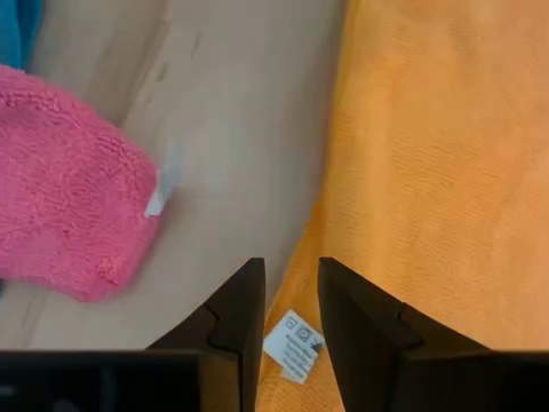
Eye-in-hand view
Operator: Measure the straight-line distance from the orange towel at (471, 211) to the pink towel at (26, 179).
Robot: Roughly 19.7 centimeters in a straight line.
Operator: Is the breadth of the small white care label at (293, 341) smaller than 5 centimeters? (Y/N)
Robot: Y
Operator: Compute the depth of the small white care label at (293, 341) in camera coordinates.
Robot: Roughly 15.7 centimeters from the viewpoint.
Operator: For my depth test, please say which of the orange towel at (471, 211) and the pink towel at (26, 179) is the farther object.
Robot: The orange towel is further.
